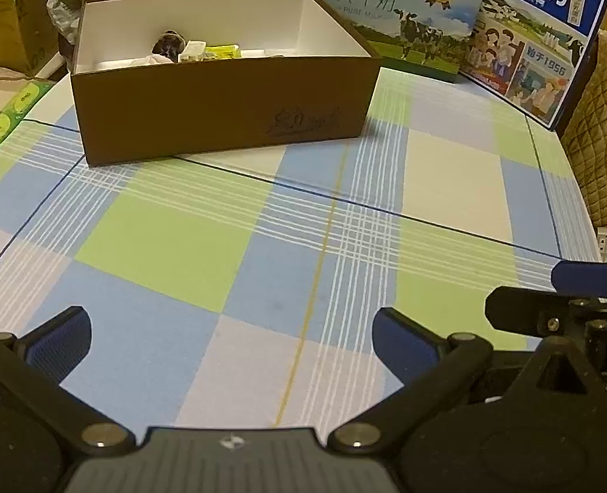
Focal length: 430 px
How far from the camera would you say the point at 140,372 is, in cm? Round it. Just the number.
31
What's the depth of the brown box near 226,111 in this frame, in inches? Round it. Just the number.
17
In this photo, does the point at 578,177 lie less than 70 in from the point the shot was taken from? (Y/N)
Y
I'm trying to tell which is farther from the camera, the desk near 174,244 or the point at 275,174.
point at 275,174
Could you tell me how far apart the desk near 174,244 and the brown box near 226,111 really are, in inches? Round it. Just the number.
6
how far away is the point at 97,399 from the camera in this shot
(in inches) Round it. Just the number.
11
